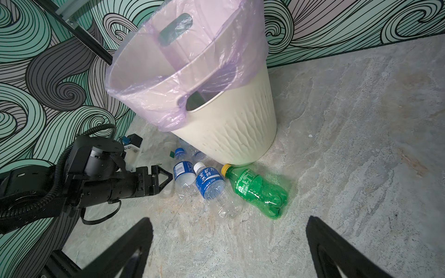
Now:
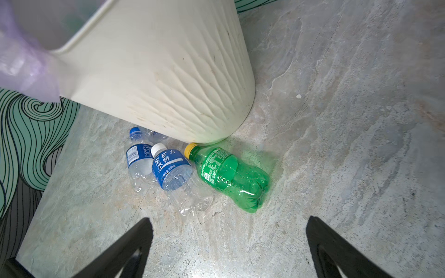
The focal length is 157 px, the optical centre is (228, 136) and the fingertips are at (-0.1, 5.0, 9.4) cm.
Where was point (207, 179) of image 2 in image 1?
[240, 191]
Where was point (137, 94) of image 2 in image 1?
[212, 131]
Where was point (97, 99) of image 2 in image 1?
[191, 132]
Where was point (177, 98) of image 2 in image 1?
[232, 134]
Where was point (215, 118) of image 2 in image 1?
[249, 147]
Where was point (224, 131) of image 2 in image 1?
[253, 157]
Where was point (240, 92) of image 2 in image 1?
[267, 130]
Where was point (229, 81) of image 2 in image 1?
[262, 124]
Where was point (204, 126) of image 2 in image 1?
[240, 152]
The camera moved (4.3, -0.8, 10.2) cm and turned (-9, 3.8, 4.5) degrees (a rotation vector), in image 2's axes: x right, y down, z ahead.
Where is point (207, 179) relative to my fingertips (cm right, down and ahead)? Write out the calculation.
In image 1: (240, 191)
Lens distortion: small
Without the rotation = (240, 191) rotated by (9, -3.8, -4.5) degrees = (232, 164)
Disparity in x = 232 - 207 = 25 px
Pixels from centre = 232 - 228 = 4 px
Depth = (focal length · move right - pixels from centre · move ahead) / disparity = (157 · 4.3 - 4 · 10.2) / 25 = (675.1 - 40.8) / 25 = 634.3 / 25 = 25.4 cm
Right of the camera ≈ -3.4 cm
Down from the camera ≈ 6.5 cm
From the fingertips = (right, down, depth) - fingertips = (-3.4, 6.5, 25.4) - (-0.1, 5.0, 9.4) = (-3.3, 1.5, 16.0) cm
Between the fingers? no
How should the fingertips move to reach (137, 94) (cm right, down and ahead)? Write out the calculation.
In image 1: (212, 131)
Lens distortion: small
Without the rotation = (212, 131) rotated by (9, -3.8, -4.5) degrees = (200, 108)
Disparity in x = 200 - 137 = 63 px
Pixels from centre = 200 - 228 = -28 px
Depth = (focal length · move right - pixels from centre · move ahead) / disparity = (157 · 4.3 - (-28) · 10.2) / 63 = (675.1 - (-285.6)) / 63 = 960.7 / 63 = 15.2 cm
Right of the camera ≈ -8.8 cm
Down from the camera ≈ -3.8 cm
From the fingertips = (right, down, depth) - fingertips = (-8.8, -3.8, 15.2) - (-0.1, 5.0, 9.4) = (-8.7, -8.8, 5.8) cm
Between the fingers? no
